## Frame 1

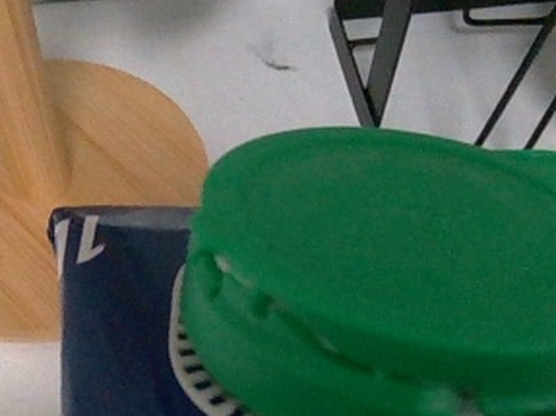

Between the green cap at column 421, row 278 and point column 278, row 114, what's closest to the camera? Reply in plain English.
The nearer to the camera, of the green cap at column 421, row 278 and point column 278, row 114, is the green cap at column 421, row 278.
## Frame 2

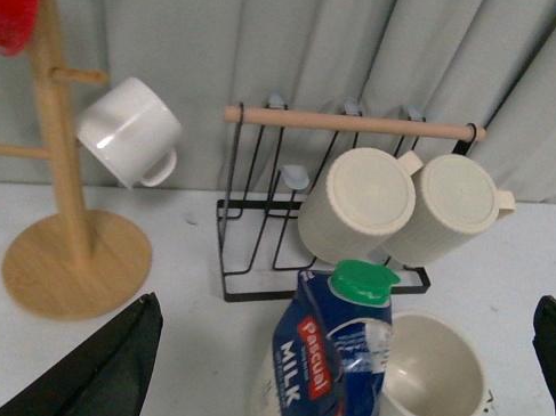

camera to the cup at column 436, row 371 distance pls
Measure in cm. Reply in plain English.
The cup at column 436, row 371 sits 37.8 centimeters from the camera.
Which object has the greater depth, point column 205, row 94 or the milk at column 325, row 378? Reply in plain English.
For point column 205, row 94 versus the milk at column 325, row 378, the deeper object is point column 205, row 94.
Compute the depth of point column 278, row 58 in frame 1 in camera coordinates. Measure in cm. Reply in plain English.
The depth of point column 278, row 58 in frame 1 is 34.9 centimeters.
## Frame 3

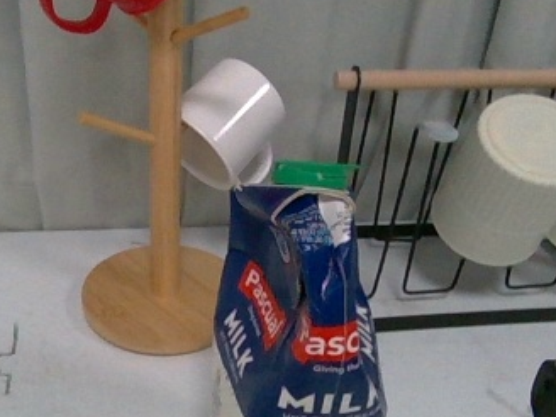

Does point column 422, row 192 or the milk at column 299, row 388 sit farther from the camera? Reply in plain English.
Of the pair point column 422, row 192 and the milk at column 299, row 388, the one farther out is point column 422, row 192.
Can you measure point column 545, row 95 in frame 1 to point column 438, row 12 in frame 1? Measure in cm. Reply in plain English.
Between point column 545, row 95 in frame 1 and point column 438, row 12 in frame 1, the distance is 6.3 centimeters.
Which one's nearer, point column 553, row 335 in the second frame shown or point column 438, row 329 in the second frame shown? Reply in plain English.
Comparing point column 553, row 335 in the second frame shown with point column 438, row 329 in the second frame shown, the nearer to the camera is point column 553, row 335 in the second frame shown.
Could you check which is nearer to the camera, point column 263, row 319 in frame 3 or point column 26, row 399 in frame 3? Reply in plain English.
Between point column 263, row 319 in frame 3 and point column 26, row 399 in frame 3, the one that comes first in depth is point column 263, row 319 in frame 3.
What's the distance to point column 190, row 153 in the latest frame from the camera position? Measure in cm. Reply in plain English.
The scene depth at point column 190, row 153 in the latest frame is 48.5 centimeters.
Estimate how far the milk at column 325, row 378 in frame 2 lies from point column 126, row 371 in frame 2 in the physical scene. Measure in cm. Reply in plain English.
The Euclidean distance from point column 126, row 371 in frame 2 to the milk at column 325, row 378 in frame 2 measures 18.4 centimeters.
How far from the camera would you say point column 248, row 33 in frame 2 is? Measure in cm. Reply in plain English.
From the lens, point column 248, row 33 in frame 2 is about 39.0 centimeters away.
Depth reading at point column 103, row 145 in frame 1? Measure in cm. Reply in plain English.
The z-distance from the camera to point column 103, row 145 in frame 1 is 29.6 centimeters.
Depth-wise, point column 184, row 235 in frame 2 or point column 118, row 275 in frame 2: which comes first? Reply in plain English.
Of point column 184, row 235 in frame 2 and point column 118, row 275 in frame 2, nearest the camera position is point column 118, row 275 in frame 2.
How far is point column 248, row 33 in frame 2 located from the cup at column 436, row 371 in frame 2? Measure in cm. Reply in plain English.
The distance from point column 248, row 33 in frame 2 to the cup at column 436, row 371 in frame 2 is 32.9 centimeters.
